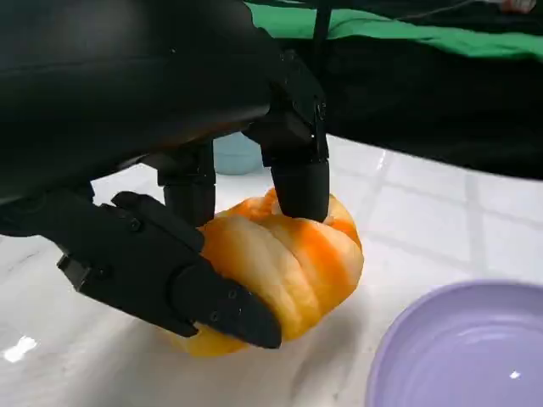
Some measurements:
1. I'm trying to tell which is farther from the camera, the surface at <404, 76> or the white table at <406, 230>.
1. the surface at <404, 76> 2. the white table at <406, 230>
1.
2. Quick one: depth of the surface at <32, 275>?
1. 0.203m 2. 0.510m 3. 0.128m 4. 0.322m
1.
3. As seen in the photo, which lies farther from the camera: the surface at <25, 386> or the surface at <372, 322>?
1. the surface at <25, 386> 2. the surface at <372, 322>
2.
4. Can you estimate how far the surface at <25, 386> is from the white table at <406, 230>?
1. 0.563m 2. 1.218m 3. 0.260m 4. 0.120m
3.
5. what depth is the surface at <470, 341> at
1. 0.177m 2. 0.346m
1.
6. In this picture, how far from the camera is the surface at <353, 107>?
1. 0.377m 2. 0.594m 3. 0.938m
2.
